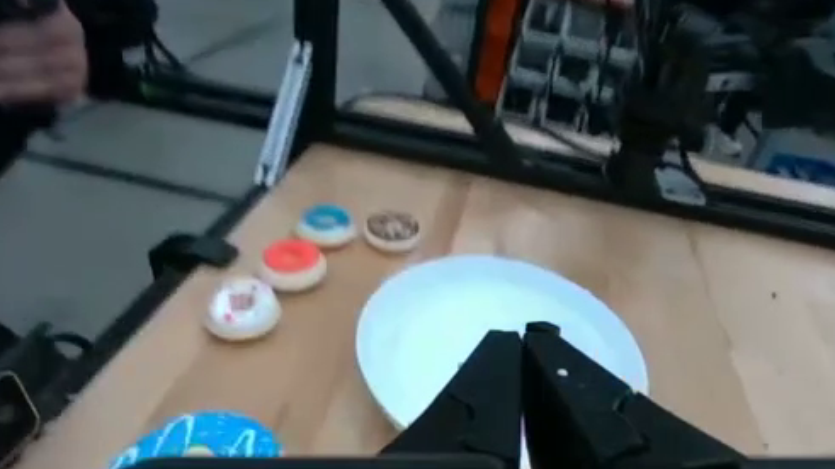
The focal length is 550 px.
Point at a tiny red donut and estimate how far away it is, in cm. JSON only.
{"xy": [289, 255], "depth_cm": 41.0}
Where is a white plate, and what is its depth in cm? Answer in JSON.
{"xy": [460, 296], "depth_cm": 41.2}
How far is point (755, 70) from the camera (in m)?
0.380
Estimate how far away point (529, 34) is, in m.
2.191
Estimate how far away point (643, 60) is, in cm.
52.1
